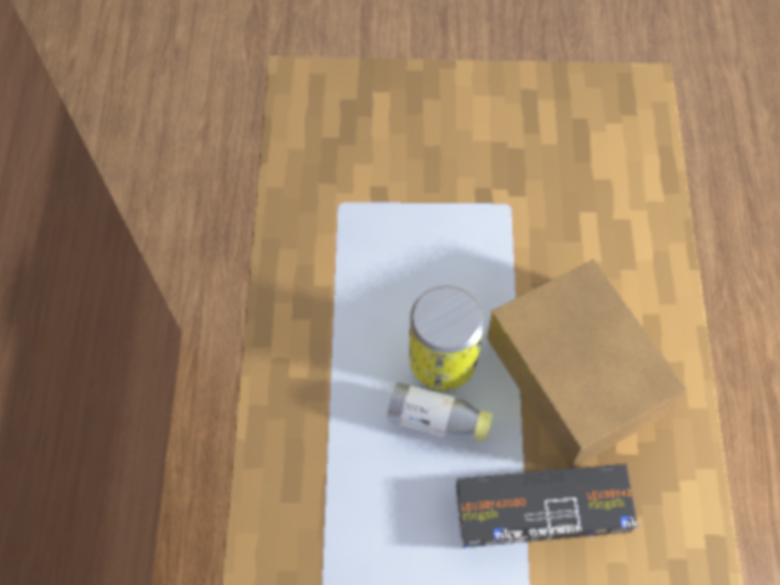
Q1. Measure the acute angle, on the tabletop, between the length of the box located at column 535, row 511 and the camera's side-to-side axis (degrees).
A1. 4

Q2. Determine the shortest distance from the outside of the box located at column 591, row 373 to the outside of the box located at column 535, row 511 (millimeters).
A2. 7

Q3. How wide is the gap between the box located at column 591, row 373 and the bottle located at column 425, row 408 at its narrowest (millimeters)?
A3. 45

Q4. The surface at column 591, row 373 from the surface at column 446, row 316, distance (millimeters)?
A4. 159

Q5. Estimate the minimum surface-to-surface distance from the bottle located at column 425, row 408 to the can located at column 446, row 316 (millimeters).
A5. 10

